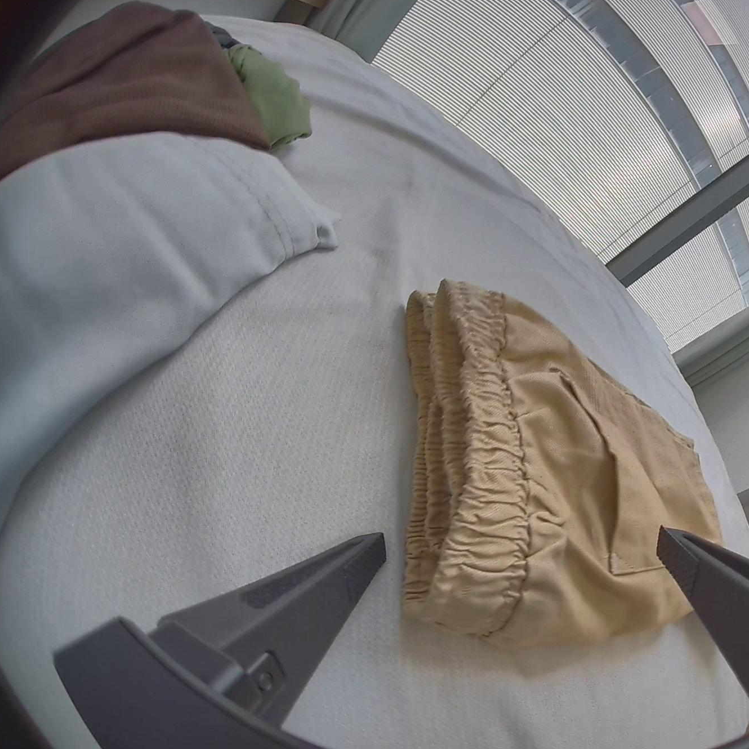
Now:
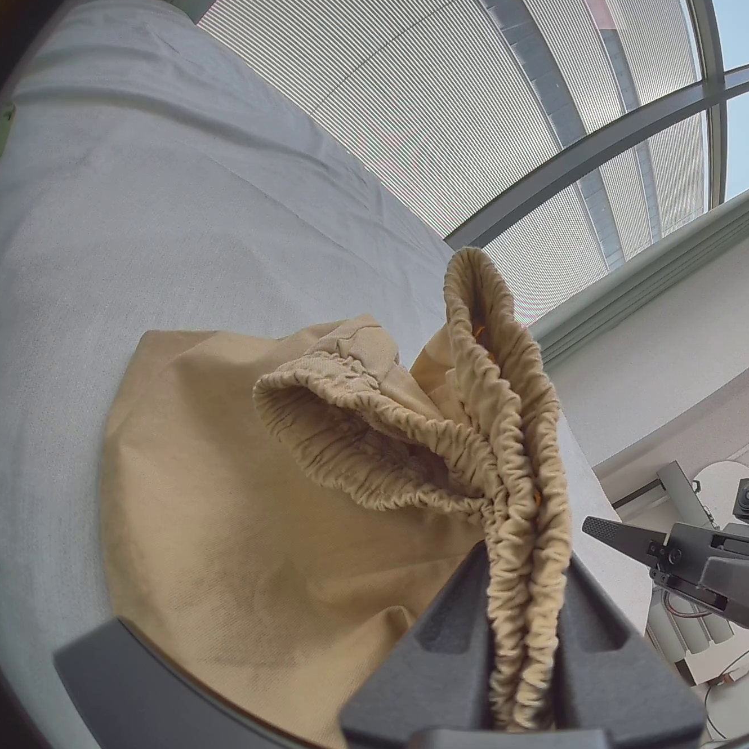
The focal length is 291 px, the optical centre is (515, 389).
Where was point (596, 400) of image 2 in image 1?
[735, 433]
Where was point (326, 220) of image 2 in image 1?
[563, 265]
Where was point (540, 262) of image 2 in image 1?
[689, 293]
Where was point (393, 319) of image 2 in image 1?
[623, 349]
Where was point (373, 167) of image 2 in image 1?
[543, 208]
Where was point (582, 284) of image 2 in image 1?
[726, 314]
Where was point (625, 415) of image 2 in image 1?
out of view
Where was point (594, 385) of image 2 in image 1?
[735, 417]
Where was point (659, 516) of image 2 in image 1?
out of view
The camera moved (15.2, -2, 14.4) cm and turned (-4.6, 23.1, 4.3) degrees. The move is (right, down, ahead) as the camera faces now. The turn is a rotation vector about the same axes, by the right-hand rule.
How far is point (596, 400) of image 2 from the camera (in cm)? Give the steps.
Same point in image 1: (735, 433)
Lens distortion: too large to triangulate
Estimated depth ≈ 191.5 cm
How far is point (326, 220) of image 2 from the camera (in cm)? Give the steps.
Same point in image 1: (563, 265)
Lens distortion: too large to triangulate
Estimated depth ≈ 36.3 cm
